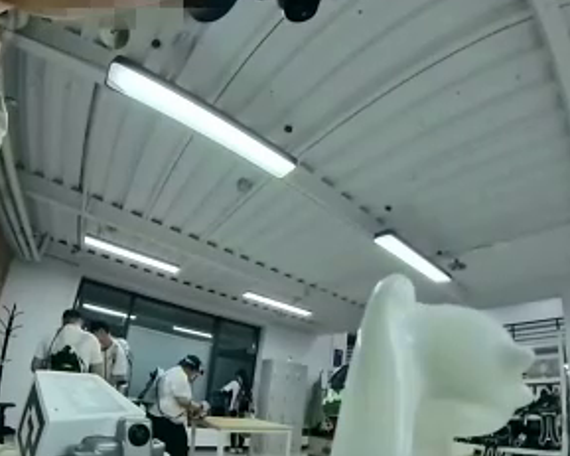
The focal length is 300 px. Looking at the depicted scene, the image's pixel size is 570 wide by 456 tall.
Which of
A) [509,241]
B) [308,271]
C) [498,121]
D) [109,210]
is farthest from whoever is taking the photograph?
[308,271]

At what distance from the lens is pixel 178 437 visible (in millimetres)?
2656

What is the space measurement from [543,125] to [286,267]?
3.294 m

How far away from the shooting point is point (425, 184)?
2.302 meters

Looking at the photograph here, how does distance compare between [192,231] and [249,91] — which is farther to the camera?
[192,231]

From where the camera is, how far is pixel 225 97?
79.72 inches

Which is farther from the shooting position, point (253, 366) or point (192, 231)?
point (253, 366)

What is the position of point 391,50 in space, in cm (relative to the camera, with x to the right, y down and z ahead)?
(50.9, -98.6, 153.2)

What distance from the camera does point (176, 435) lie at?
265.8 cm

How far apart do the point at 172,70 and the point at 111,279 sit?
4152 mm

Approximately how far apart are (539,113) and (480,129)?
1.296 feet

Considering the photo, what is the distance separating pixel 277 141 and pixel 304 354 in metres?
4.490

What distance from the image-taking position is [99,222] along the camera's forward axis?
3.383m

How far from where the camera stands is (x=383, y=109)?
1.853 metres

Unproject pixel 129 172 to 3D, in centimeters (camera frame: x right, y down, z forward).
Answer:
(-141.5, -54.1, 281.9)

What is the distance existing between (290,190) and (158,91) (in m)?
1.371

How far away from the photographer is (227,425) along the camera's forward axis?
2811mm

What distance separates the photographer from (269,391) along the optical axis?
15.608ft

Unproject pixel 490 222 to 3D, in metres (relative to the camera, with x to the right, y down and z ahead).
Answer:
(1.903, -0.158, 2.453)

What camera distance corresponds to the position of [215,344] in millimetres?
5170

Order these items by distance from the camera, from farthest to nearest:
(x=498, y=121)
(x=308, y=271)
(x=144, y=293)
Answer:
(x=144, y=293), (x=308, y=271), (x=498, y=121)

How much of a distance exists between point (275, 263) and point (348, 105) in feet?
8.317

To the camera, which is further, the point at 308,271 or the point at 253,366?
the point at 253,366
